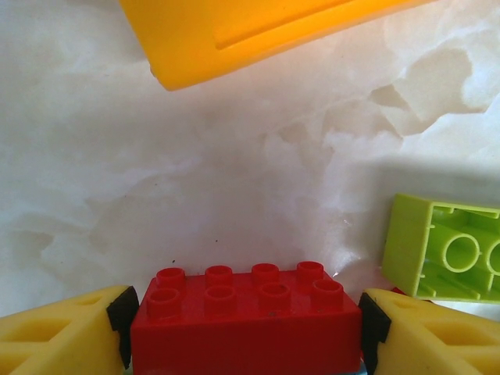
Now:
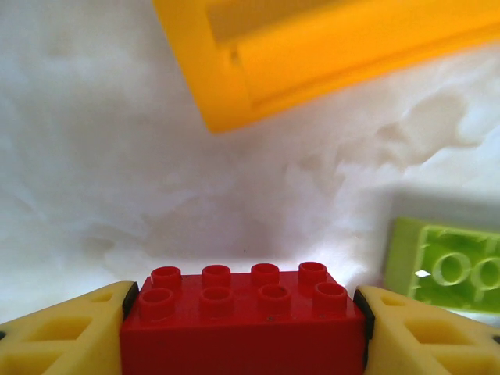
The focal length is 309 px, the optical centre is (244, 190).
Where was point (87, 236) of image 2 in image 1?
[18, 229]
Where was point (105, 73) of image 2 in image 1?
[30, 17]
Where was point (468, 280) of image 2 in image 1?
[477, 265]
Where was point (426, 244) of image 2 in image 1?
[431, 226]
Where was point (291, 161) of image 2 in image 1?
[270, 130]
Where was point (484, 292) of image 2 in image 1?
[493, 278]
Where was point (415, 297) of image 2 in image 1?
[419, 288]
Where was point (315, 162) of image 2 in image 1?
[298, 132]
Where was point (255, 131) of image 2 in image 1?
[225, 94]
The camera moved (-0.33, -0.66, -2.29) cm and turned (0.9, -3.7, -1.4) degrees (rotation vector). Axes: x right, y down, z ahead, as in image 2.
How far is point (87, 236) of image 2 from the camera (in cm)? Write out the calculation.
Match in image 1: (18, 229)
Lens distortion: small
Without the rotation = (18, 229) rotated by (-0.9, 3.7, 1.4) degrees = (46, 227)
Disparity in x = 46 - 87 = -41 px
Pixels from centre = 46 - 244 = -198 px
Depth = (focal length · move right - pixels from centre · move ahead) / disparity = (309 · (-0.33) - (-198) · (-2.29)) / (-41) = (-101.97 - 453.42) / (-41) = -555.39 / (-41) = 13.5 cm
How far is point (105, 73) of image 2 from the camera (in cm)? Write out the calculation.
Match in image 1: (30, 17)
Lens distortion: small
Without the rotation = (30, 17) rotated by (-0.9, 3.7, 1.4) degrees = (64, 25)
Disparity in y = 25 - 73 = -48 px
Pixels from centre = 25 - 190 = -165 px
Depth = (focal length · move down - pixels from centre · move ahead) / disparity = (309 · (-0.66) - (-165) · (-2.29)) / (-48) = (-203.94 - 377.85) / (-48) = -581.79 / (-48) = 12.1 cm
